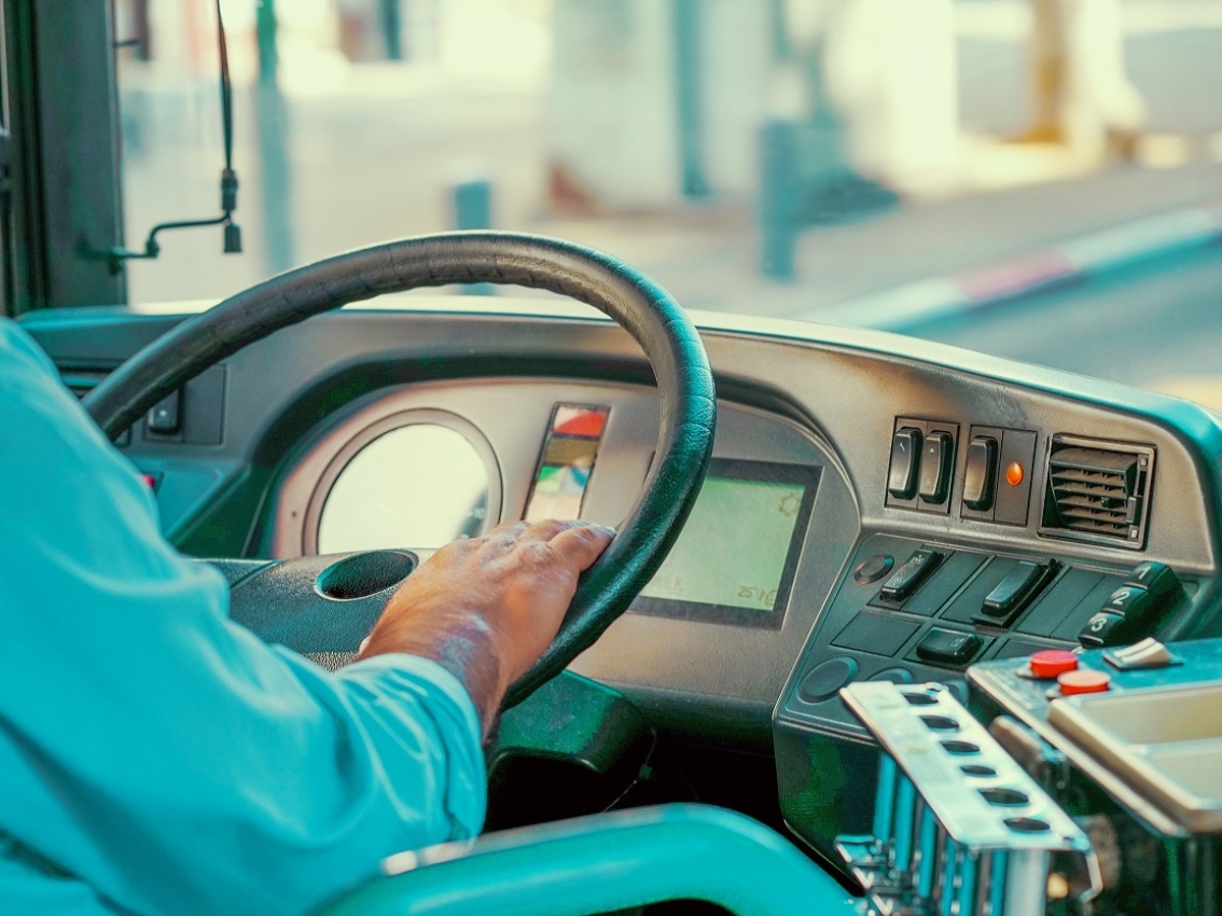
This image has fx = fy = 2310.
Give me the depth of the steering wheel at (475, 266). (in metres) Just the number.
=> 1.49
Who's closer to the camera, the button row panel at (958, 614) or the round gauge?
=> button row panel
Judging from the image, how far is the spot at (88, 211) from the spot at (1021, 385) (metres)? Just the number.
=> 0.99
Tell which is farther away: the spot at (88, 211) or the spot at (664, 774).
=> spot at (88, 211)
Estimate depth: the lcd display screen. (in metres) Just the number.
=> 1.71
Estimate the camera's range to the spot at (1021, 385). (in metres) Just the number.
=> 1.59
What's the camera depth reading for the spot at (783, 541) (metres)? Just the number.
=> 1.70
